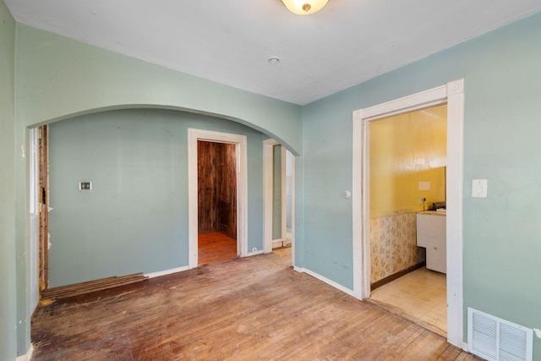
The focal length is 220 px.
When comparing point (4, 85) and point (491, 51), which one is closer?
point (4, 85)

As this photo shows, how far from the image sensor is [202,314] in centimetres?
221

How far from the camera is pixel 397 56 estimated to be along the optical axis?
195 cm

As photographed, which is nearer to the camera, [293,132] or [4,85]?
[4,85]

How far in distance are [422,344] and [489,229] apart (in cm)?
108

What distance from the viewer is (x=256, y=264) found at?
353 cm

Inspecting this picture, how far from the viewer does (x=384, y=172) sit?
115 inches

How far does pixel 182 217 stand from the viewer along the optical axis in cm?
329

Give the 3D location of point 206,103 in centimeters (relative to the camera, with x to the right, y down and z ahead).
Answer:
(-69, -84, 236)

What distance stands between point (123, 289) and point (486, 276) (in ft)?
12.0

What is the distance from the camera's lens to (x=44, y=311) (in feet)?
7.22

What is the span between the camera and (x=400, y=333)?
194 cm

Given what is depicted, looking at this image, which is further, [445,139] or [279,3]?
[445,139]

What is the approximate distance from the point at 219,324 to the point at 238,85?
2.51 m

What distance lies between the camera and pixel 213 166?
596 cm

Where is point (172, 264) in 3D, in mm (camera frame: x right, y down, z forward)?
(-1444, 1237, 3213)

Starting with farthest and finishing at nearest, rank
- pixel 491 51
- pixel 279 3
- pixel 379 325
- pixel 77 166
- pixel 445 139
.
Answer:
pixel 445 139, pixel 77 166, pixel 379 325, pixel 491 51, pixel 279 3

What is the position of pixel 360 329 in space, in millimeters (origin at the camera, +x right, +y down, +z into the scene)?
(825, 1363, 1991)

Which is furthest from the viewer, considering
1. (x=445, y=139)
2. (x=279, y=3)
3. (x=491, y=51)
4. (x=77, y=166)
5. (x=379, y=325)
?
(x=445, y=139)

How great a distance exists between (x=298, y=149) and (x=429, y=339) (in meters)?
2.43

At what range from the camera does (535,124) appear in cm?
146

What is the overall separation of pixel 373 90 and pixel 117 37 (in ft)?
7.93

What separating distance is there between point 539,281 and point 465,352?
78 centimetres
